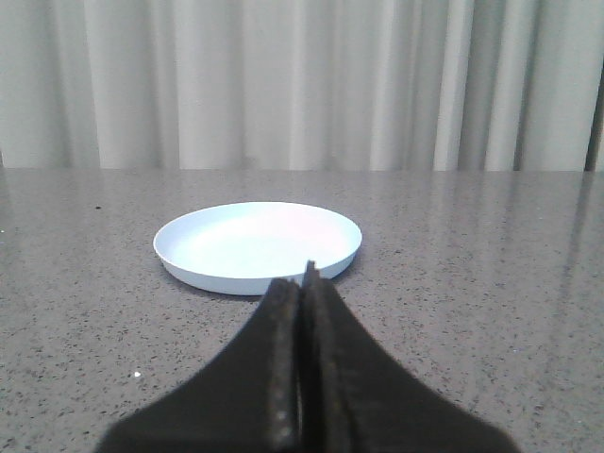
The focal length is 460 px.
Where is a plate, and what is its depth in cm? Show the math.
Location: (227, 249)
Edges: (155, 248), (357, 248)
Span in the image = 357 - 155 = 202 px
Actual span ≈ 17.2 cm
Depth = focal length × actual span / span in the image = 460 × 17.2 / 202 = 39.2 cm
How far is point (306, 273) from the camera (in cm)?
13.3
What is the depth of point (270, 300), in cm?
10.5
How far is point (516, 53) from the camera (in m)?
0.706
